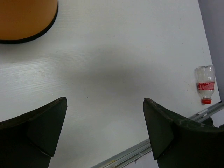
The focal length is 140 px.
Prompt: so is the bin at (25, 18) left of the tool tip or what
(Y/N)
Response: Y

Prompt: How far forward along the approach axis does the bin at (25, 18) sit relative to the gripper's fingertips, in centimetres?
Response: around 16.4 cm

